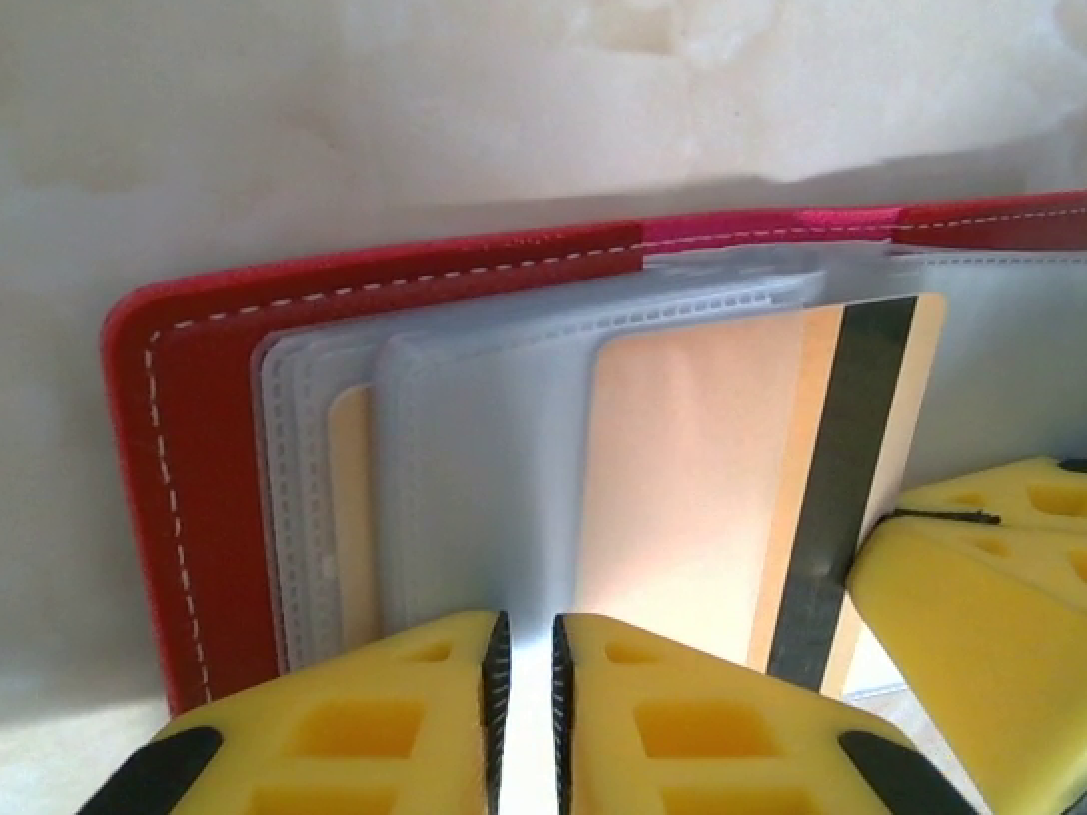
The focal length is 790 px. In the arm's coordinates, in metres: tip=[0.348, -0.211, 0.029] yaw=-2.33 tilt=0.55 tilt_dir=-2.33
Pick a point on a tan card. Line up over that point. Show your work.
Tan card: pixel (698, 476)
Where the gripper would land: (516, 634)
Gap right in the image ~ 0.026 m
Gap up in the image ~ 0.015 m
Image right, in the arm's axes = (cos(yaw), sin(yaw)) = (cos(-2.33), sin(-2.33)) = (-0.688, -0.725)
Image up, in the arm's axes = (-sin(yaw), cos(yaw)) = (0.725, -0.688)
Move = gap right * image right + gap up * image up = 0.026 * (-0.688, -0.725) + 0.015 * (0.725, -0.688) = (-0.007, -0.029) m
Goal = tip + move = (0.348, -0.211) + (-0.007, -0.029) = (0.341, -0.240) m
Length of the move = sqrt((-0.007)**2 + (-0.029)**2) = 0.030 m
Lined up before moving (within 0.02 m)? 0.030 >= 0.02, so no
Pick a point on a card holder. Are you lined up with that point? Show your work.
Card holder: pixel (196, 456)
Where the gripper would land: (516, 634)
Gap right in the image ~ -0.031 m
Gap up in the image ~ 0.033 m
Image right, in the arm's axes = (cos(yaw), sin(yaw)) = (cos(-2.33), sin(-2.33)) = (-0.688, -0.725)
Image up, in the arm's axes = (-sin(yaw), cos(yaw)) = (0.725, -0.688)
Move = gap right * image right + gap up * image up = -0.031 * (-0.688, -0.725) + 0.033 * (0.725, -0.688) = (0.045, 0.000) m
Goal = tip + move = (0.348, -0.211) + (0.045, 0.000) = (0.393, -0.211) m
Length of the move = sqrt(0.045**2 + 0.000**2) = 0.045 m
Lined up (within 0.02 m)? 0.045 >= 0.02, so no
